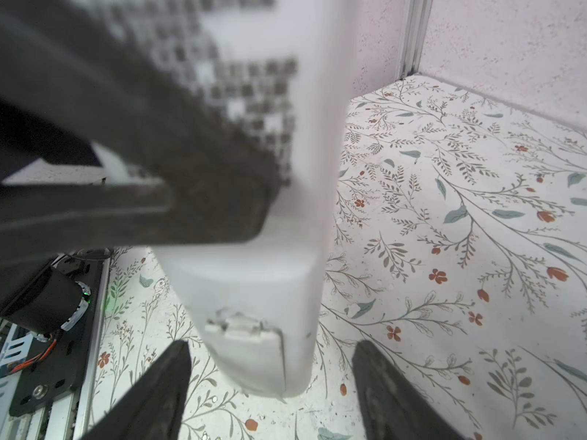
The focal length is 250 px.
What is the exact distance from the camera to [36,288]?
9.51 inches

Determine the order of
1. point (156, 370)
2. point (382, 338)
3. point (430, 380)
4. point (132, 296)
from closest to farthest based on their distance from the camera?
point (156, 370), point (430, 380), point (382, 338), point (132, 296)

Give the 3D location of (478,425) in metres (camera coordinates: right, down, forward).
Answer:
(0.137, 0.145, 0.201)

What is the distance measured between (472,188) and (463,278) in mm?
136

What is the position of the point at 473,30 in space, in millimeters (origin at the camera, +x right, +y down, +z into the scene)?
(348, -346, 502)

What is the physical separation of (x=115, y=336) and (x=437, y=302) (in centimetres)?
35.9

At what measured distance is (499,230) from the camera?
11.96 inches

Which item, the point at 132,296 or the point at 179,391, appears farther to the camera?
the point at 132,296

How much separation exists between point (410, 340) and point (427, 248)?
10.6 cm

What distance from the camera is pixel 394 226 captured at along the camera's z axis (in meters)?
0.327

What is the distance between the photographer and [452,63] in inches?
22.03

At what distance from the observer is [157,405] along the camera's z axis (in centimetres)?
6.8

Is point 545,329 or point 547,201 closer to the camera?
point 545,329

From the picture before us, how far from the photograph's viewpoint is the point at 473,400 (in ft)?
0.693

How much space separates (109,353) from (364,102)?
0.593m

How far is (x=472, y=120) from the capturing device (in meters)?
0.444

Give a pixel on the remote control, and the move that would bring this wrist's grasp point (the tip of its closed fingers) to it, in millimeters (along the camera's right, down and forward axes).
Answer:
(250, 290), offset (-2, -31, -31)

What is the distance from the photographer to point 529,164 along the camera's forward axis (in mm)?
363
